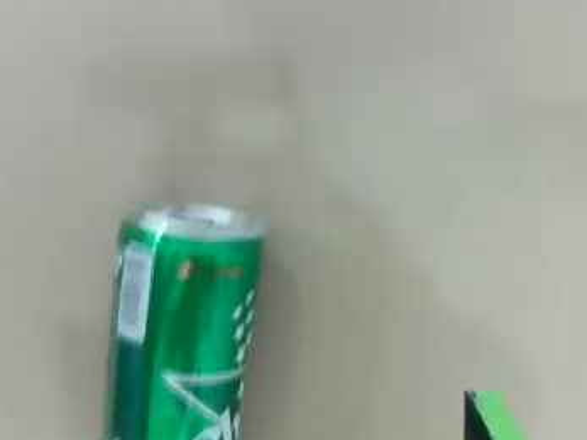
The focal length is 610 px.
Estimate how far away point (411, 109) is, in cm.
23.5
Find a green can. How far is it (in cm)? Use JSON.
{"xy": [186, 258], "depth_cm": 19.0}
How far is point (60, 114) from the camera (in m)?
0.232
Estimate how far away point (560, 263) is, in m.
0.245
